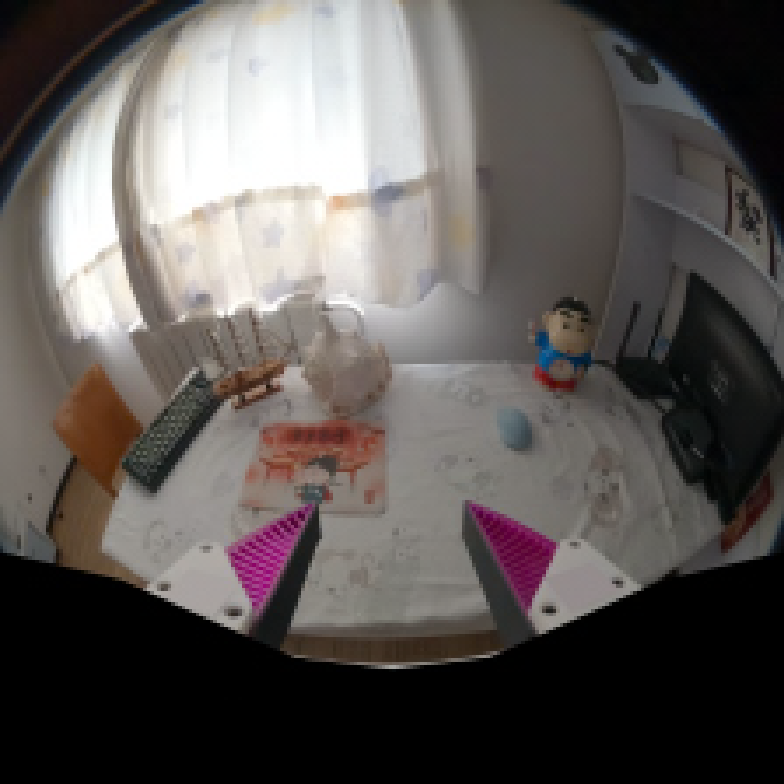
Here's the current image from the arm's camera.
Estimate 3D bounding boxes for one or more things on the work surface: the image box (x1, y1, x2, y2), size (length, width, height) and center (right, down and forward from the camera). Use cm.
- blue egg-shaped object: [497, 410, 532, 452]; [9.0, 5.8, 2.9]; [24.0, 7.1, 56.8] cm

